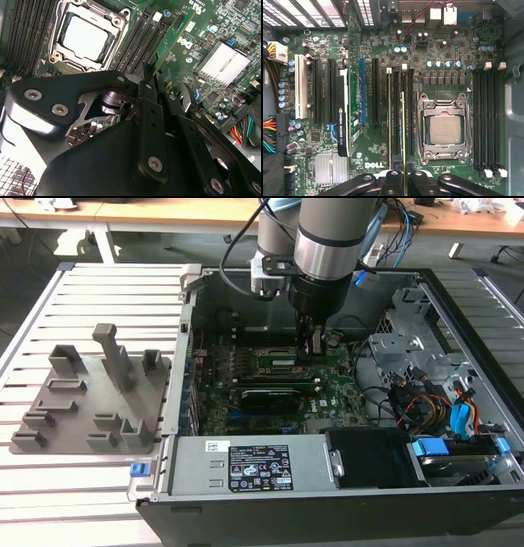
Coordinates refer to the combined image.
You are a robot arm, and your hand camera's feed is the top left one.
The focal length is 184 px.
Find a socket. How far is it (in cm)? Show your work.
Location: (86, 32)
Endpoints: (56, 17), (118, 49)
Size in pixels = √((118 - 56)² + (49 - 17)²) = 70 px
True size ≈ 7.6 cm
Depth = focal length × true size / size in pixels = 184 × 7.6 / 70 = 20.0 cm
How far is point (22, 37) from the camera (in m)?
0.212
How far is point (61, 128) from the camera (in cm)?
6.9
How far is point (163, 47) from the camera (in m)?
0.166
